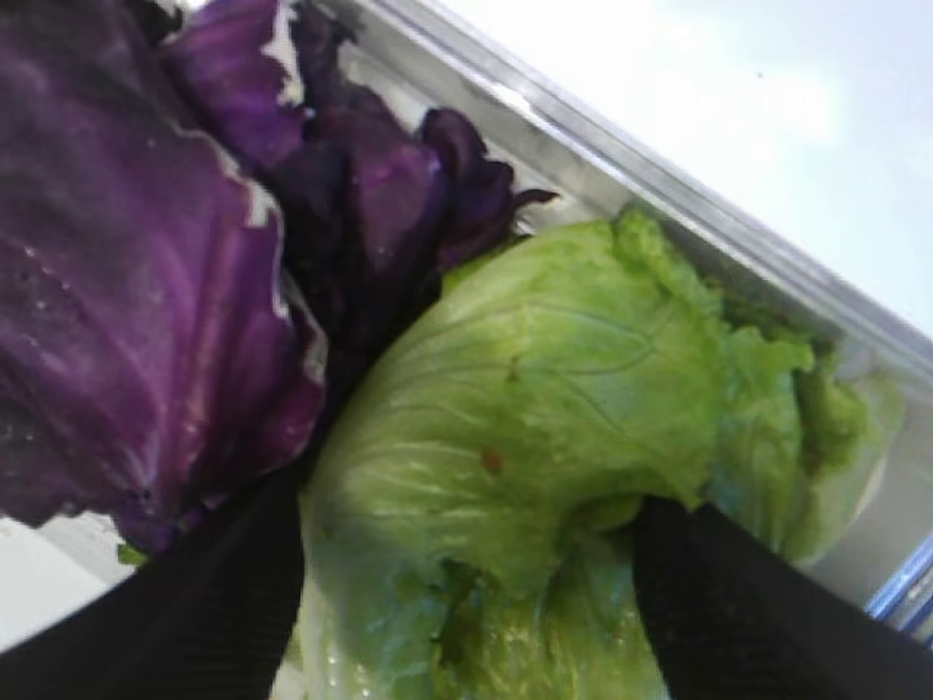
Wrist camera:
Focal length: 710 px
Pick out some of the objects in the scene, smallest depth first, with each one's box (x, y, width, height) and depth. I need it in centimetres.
- purple cabbage: [0, 0, 325, 551], 9.9 cm
- green lettuce: [299, 210, 577, 490], 10.4 cm
- purple cabbage: [160, 0, 391, 401], 10.8 cm

